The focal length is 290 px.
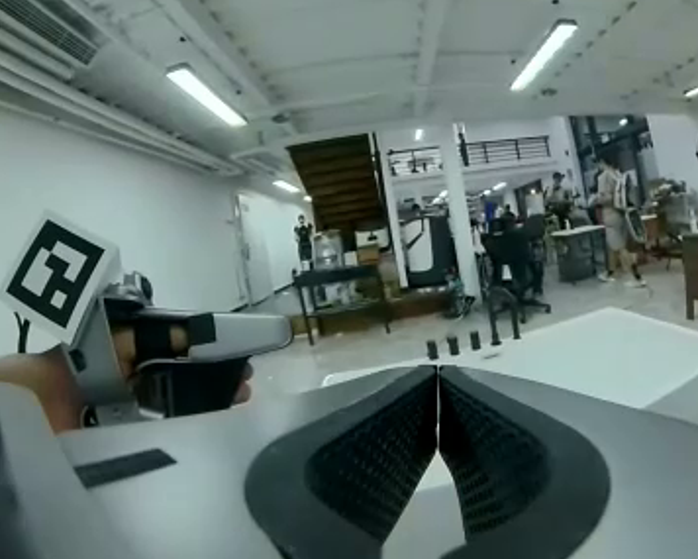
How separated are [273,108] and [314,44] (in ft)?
3.04

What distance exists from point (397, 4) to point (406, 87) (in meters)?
1.05

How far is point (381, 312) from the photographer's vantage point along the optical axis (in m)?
3.88

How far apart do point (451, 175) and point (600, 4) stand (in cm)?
262.2

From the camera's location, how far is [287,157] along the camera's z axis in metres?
4.57

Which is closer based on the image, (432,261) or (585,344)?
(585,344)

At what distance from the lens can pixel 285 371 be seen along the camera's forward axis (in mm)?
3060

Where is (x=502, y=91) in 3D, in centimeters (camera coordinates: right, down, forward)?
(192.0, -247.0, 303.7)

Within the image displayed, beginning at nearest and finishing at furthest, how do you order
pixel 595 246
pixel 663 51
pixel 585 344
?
pixel 585 344 → pixel 663 51 → pixel 595 246

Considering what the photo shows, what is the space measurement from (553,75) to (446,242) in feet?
8.93

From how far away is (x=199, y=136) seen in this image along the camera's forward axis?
370.3 centimetres

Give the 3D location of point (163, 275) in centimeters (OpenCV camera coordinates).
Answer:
(-214.3, 1.8, 342.8)

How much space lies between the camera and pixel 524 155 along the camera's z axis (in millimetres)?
4444

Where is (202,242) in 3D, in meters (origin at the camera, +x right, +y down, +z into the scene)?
(-2.072, -0.463, 4.250)

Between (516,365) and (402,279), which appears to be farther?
(402,279)

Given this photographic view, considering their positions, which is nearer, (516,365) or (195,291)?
(516,365)

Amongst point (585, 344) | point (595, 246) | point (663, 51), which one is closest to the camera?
point (585, 344)

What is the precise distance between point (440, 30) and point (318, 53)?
1134 millimetres

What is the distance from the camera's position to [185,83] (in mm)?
1944

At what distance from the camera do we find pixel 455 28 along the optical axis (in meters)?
1.88

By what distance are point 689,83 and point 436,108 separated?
12.939 ft

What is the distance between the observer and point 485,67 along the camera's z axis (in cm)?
248.1

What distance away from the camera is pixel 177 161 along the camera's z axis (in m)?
3.65
